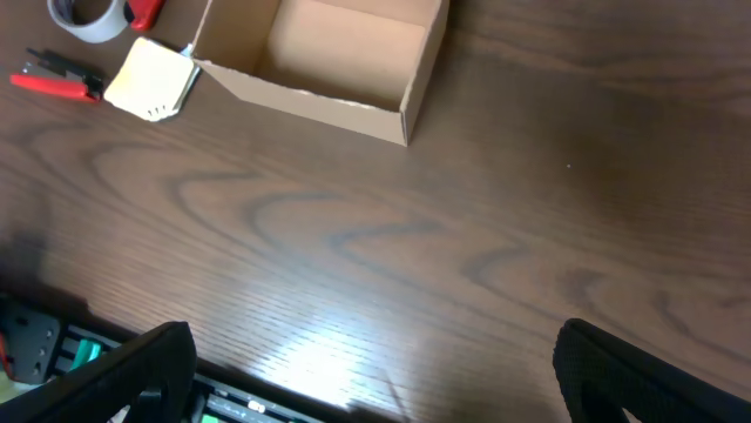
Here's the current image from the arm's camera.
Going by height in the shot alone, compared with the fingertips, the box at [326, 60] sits higher.
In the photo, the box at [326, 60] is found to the left of the gripper.
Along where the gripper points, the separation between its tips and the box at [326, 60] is 37 cm.
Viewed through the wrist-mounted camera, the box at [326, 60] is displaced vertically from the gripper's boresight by 5 cm up.
